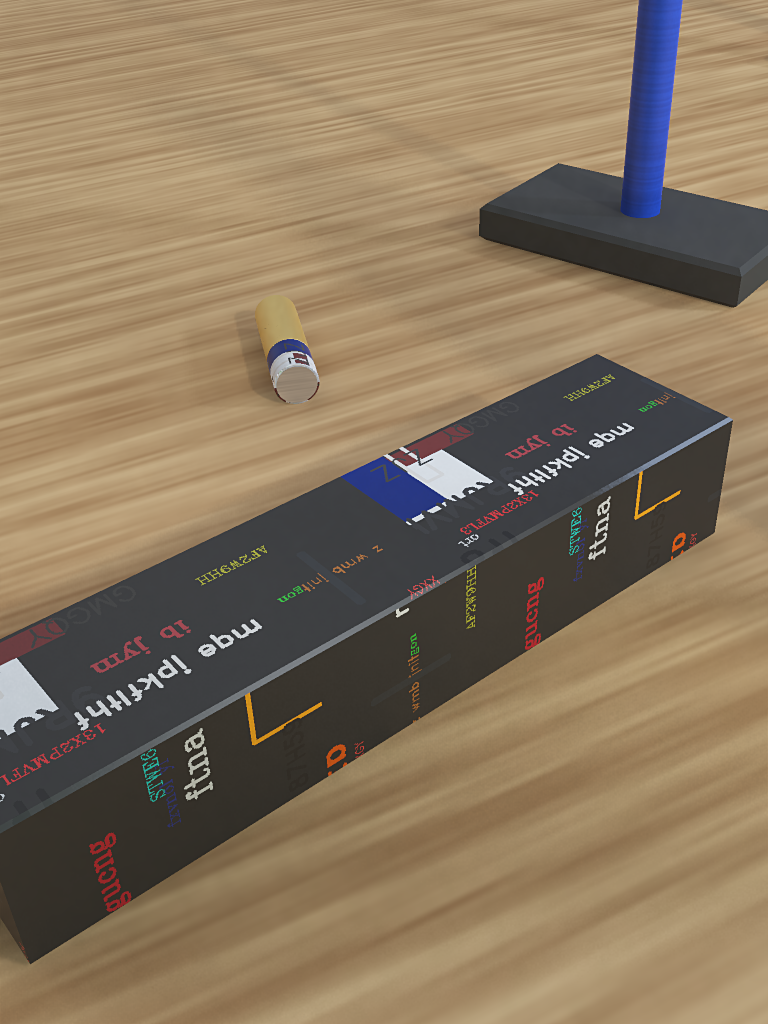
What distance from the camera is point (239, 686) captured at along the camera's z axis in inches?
8.68

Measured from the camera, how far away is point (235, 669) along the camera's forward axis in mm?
224

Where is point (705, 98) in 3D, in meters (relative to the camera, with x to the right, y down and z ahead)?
(0.163, -0.209, 0.600)

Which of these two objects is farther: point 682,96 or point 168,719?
point 682,96

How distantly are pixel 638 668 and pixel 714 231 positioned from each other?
0.719ft

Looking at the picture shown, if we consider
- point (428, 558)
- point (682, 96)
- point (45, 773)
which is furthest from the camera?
point (682, 96)

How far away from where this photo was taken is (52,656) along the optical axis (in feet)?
0.751

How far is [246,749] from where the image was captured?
227mm

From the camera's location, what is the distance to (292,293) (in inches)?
17.17

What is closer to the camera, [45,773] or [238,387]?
[45,773]

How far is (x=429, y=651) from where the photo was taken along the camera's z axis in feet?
0.825

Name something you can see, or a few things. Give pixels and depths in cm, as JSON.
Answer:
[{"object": "battery", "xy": [286, 350], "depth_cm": 37.1}]

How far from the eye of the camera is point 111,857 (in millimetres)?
216

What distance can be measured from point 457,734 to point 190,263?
265 millimetres

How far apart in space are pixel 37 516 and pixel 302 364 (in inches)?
3.62

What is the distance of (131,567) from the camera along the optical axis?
0.309 meters

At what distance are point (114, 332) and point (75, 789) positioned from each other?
24.4 cm

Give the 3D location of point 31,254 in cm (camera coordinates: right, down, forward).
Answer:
(-14.0, -10.2, 47.3)
